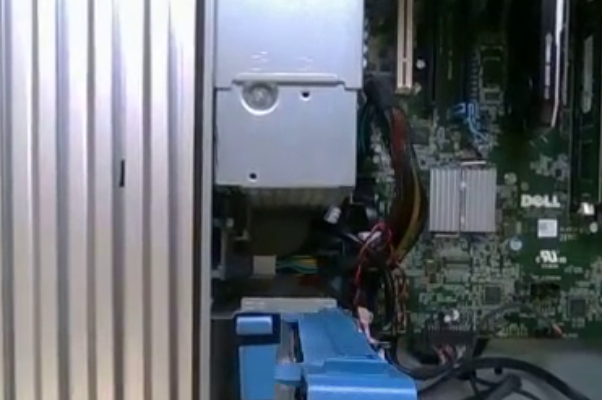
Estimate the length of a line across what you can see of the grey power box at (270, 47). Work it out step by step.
True size ≈ 6.5 cm
Edges: (214, 47), (362, 49)
Size in pixels = √((362 − 214)² + (49 − 47)²) = 148 px
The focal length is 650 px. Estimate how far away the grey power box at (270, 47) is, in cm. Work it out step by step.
Depth = focal length × true size / size in pixels = 650 × 6.5 / 148 = 28.5 cm
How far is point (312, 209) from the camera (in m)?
0.379
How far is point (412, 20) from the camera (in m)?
0.420
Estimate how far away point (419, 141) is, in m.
0.425
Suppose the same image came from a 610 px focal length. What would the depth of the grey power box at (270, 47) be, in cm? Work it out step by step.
Depth = focal length × true size / size in pixels = 610 × 6.5 / 148 = 26.8 cm
